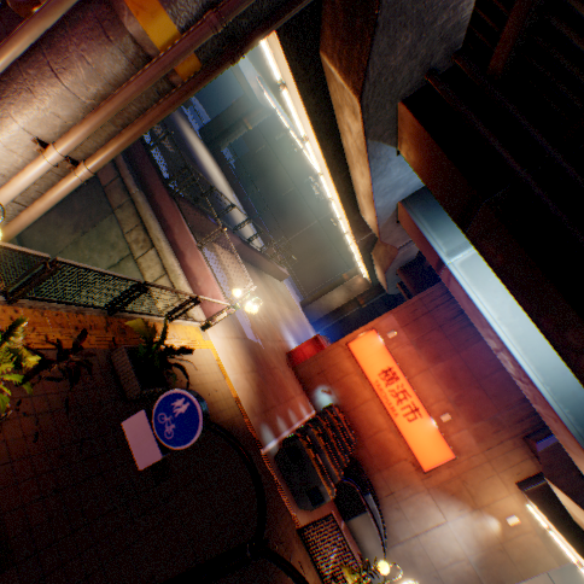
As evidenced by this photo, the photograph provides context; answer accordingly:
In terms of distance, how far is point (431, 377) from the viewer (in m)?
19.0

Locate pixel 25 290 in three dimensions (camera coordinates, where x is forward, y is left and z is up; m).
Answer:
(6.16, 4.49, 0.03)

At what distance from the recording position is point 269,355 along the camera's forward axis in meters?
18.2

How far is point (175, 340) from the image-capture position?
1077cm

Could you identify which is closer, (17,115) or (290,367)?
(17,115)

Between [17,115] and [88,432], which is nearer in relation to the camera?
[17,115]

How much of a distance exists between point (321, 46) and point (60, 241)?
1355 cm

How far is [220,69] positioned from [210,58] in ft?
0.84

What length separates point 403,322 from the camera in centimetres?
1960

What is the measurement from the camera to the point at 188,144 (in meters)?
30.8

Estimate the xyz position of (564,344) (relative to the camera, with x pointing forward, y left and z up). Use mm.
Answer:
(7599, -4996, -965)

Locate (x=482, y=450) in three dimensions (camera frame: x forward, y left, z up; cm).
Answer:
(1806, -837, -705)

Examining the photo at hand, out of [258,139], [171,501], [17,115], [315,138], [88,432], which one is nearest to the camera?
[17,115]

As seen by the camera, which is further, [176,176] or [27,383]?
[176,176]

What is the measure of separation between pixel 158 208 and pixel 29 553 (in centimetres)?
1223

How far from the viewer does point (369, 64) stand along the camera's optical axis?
6.12 meters

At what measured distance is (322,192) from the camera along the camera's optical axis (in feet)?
157

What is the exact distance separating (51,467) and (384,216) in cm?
1152

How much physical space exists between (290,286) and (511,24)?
30.8 meters

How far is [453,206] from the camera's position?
8.49 meters

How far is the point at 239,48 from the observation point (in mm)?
4920

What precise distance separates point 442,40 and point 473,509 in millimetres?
18573

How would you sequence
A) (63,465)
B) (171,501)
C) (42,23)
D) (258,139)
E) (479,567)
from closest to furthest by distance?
(42,23), (63,465), (171,501), (479,567), (258,139)
